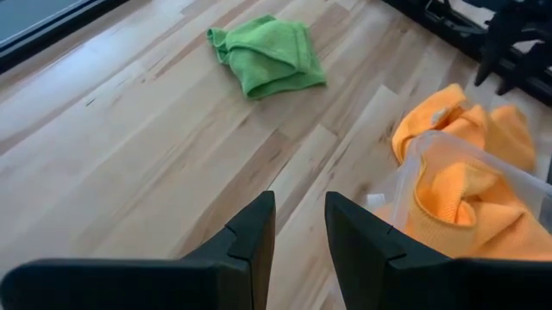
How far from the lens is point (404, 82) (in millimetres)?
494

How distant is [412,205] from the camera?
22.8 centimetres

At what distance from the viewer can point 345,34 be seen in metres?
0.51

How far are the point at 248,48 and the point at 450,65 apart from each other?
1.335ft

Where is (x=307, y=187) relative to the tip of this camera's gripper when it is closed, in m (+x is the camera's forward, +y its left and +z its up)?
(0.270, -0.030, -0.022)

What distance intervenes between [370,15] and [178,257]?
0.55 m

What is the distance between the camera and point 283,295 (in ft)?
1.05

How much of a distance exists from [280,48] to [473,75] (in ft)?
1.31

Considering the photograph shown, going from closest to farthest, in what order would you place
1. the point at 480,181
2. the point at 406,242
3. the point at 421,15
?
the point at 406,242
the point at 480,181
the point at 421,15

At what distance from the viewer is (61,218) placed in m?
0.31

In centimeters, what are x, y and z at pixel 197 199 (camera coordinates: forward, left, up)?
(34.5, 10.0, -5.2)

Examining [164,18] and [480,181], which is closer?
[480,181]

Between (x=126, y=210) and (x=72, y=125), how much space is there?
0.442 ft

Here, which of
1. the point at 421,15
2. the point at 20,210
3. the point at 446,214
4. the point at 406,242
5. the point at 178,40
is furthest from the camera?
the point at 421,15

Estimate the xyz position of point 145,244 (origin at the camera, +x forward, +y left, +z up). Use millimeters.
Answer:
(313, 150, -99)

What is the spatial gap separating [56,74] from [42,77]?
0.02m

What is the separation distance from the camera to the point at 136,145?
356mm

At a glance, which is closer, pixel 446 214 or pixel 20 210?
pixel 446 214

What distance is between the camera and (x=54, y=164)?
12.90 inches

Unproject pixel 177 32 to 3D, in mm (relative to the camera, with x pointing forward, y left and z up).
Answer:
(439, 159, 198)

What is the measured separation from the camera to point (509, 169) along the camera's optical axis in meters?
0.27

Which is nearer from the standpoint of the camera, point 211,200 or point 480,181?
point 480,181

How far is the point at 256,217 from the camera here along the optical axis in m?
0.08

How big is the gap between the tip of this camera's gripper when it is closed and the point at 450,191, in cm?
18.1

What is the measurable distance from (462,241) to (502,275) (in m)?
0.21

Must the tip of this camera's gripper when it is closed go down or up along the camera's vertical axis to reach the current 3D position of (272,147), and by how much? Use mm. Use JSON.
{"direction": "up", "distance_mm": 33}

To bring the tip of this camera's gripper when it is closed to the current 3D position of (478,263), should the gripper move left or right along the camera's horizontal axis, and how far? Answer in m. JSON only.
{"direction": "right", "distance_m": 0.016}
